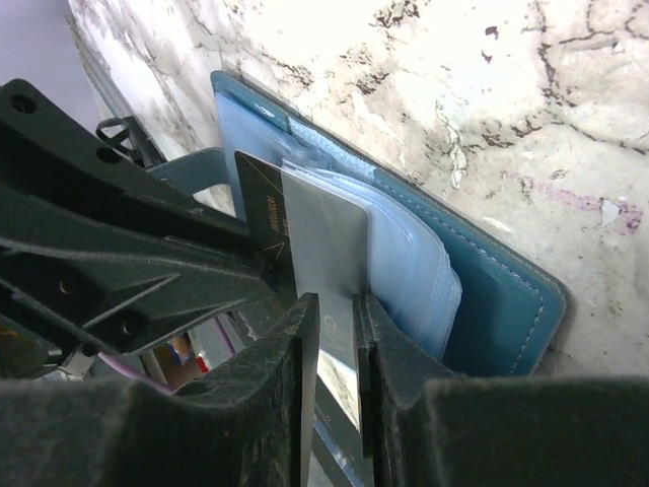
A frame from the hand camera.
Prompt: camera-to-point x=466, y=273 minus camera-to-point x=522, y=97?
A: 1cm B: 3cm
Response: B

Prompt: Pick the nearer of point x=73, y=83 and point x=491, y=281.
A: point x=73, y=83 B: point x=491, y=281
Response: B

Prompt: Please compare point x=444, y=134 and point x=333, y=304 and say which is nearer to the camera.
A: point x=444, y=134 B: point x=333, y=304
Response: A

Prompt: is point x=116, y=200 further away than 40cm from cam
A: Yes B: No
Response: B

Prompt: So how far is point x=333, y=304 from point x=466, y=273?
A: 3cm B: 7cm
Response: B

